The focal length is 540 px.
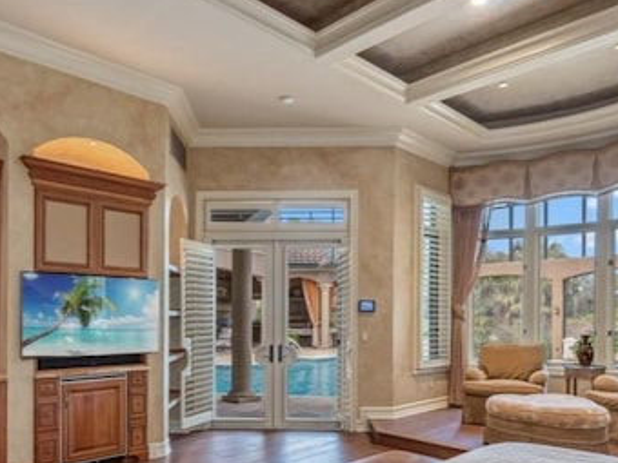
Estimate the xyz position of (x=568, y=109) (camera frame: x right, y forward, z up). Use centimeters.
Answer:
(276, 618, 126)

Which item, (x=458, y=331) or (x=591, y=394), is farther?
(x=458, y=331)

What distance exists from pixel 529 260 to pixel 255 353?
3731 mm

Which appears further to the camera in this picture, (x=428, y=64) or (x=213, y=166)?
(x=213, y=166)

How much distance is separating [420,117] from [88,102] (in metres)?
3.31

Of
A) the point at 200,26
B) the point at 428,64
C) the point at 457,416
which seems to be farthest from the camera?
the point at 457,416

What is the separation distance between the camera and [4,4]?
3826 mm

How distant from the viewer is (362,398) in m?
5.99

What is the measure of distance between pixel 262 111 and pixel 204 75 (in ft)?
3.14

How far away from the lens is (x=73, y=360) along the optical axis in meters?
4.46

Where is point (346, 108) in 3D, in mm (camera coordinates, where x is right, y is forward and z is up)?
(358, 5685, 1200)

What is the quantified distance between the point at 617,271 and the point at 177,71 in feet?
17.5

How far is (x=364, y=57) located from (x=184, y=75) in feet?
5.17

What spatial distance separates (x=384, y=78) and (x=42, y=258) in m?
3.37

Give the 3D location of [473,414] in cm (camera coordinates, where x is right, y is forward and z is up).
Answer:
(179, 575, -202)

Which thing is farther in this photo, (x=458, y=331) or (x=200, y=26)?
(x=458, y=331)

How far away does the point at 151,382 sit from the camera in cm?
476

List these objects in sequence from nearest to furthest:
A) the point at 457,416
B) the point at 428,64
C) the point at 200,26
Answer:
the point at 200,26 < the point at 428,64 < the point at 457,416

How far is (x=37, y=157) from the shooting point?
436 cm

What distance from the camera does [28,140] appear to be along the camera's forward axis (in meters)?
4.28

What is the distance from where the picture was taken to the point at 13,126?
4.21 metres

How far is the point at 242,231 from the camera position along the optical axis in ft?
20.4

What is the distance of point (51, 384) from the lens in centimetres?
411
